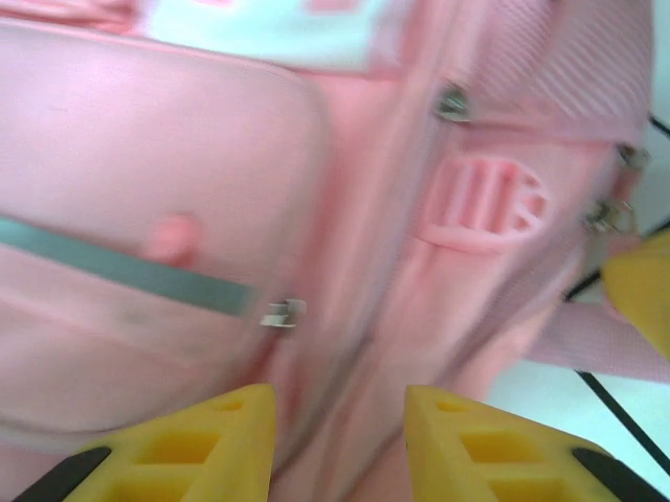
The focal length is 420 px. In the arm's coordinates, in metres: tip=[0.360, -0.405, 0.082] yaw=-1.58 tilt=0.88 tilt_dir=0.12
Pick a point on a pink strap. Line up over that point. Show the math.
Pink strap: at (584, 339)
Where the gripper would land: (355, 410)
Gap right in the picture: about 0.083 m
Gap up in the picture: about 0.026 m
Picture right, in the arm's axes = (cos(yaw), sin(yaw)) = (cos(-1.58), sin(-1.58)) = (-0.009, -1.000)
Picture up, in the arm's axes = (-sin(yaw), cos(yaw)) = (1.000, -0.009)
Move = gap right * picture right + gap up * picture up = 0.083 * (-0.009, -1.000) + 0.026 * (1.000, -0.009) = (0.025, -0.083) m
Target = tip + move = (0.360, -0.405) + (0.025, -0.083) = (0.385, -0.488) m
Distance to move = sqrt(0.025^2 + (-0.083)^2) = 0.087 m
Lined up to begin with (within 0.02 m)? 0.087 >= 0.02, so no
